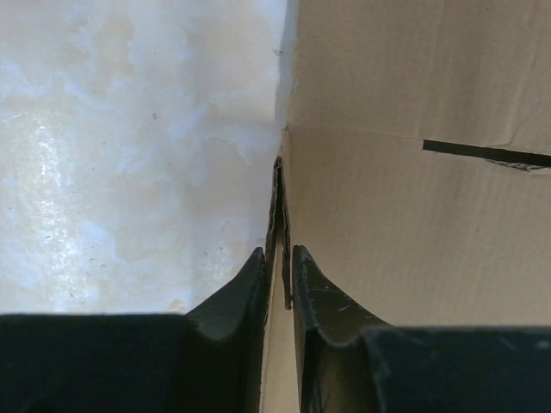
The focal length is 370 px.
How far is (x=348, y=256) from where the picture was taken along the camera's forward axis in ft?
0.656

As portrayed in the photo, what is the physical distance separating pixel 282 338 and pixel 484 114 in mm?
154

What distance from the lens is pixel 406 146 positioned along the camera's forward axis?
18.3cm

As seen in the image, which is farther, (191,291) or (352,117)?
(191,291)

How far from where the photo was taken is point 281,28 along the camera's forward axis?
0.168 m

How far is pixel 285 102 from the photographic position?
0.581ft

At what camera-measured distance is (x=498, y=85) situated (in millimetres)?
172

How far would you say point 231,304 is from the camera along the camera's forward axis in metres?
0.088

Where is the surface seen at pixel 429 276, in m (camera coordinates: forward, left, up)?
(0.203, -0.085, -0.039)

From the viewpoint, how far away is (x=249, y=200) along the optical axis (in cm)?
19.0

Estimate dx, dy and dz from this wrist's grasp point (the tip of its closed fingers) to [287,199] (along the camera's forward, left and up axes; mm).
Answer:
(40, -4, 23)

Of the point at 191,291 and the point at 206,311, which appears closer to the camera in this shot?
the point at 206,311

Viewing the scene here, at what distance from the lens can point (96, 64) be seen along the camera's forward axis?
162 mm

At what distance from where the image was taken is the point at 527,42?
0.543 ft

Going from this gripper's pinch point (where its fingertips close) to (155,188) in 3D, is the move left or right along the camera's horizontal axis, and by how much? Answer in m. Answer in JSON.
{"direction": "left", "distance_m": 0.061}

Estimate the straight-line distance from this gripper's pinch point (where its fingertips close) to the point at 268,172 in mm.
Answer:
52

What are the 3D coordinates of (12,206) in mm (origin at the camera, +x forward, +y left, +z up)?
(174, 123, 0)

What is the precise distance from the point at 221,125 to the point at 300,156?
0.041m

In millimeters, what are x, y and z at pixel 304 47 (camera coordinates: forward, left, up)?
(171, -13, 73)

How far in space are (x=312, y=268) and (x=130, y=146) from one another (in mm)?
108

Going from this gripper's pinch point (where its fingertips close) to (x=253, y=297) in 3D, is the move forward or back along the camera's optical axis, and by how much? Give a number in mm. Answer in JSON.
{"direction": "back", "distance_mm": 56}

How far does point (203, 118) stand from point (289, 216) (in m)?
0.064

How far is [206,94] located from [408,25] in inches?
3.83

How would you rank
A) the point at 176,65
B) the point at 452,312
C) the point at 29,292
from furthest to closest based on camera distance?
the point at 452,312 → the point at 29,292 → the point at 176,65

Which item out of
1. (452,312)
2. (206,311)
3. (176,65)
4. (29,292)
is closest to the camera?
(206,311)
